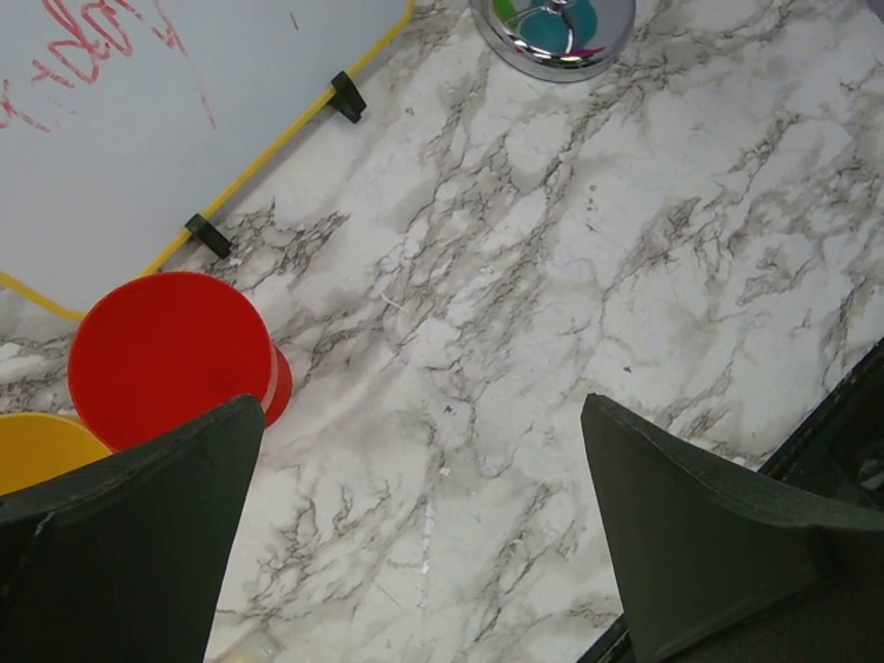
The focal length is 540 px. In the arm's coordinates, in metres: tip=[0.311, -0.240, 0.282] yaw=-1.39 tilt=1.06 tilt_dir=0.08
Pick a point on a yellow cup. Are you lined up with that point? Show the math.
Yellow cup: pixel (42, 445)
Where the gripper would land if lowered vertically: (375, 425)
Error right in the image: about -0.151 m
Error up in the image: about -0.012 m
Image right, in the arm's axes = (cos(yaw), sin(yaw)) = (cos(-1.39), sin(-1.39)) = (0.180, -0.984)
Image up, in the arm's axes = (-sin(yaw), cos(yaw)) = (0.984, 0.180)
Move = error right * image right + error up * image up = -0.151 * (0.180, -0.984) + (-0.012) * (0.984, 0.180) = (-0.039, 0.146) m
Goal = tip + move = (0.311, -0.240) + (-0.039, 0.146) = (0.272, -0.094) m
Distance to move = sqrt((-0.039)^2 + 0.146^2) = 0.151 m
Lined up (within 0.02 m)? 0.151 >= 0.02, so no
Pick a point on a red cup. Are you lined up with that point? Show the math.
Red cup: pixel (173, 344)
Where the gripper would land if lowered vertically: (375, 425)
Error right in the image: about -0.110 m
Error up in the image: about 0.038 m
Image right, in the arm's axes = (cos(yaw), sin(yaw)) = (cos(-1.39), sin(-1.39)) = (0.180, -0.984)
Image up, in the arm's axes = (-sin(yaw), cos(yaw)) = (0.984, 0.180)
Move = error right * image right + error up * image up = -0.110 * (0.180, -0.984) + 0.038 * (0.984, 0.180) = (0.018, 0.115) m
Goal = tip + move = (0.311, -0.240) + (0.018, 0.115) = (0.329, -0.125) m
Distance to move = sqrt(0.018^2 + 0.115^2) = 0.116 m
Lined up (within 0.02 m)? 0.116 >= 0.02, so no
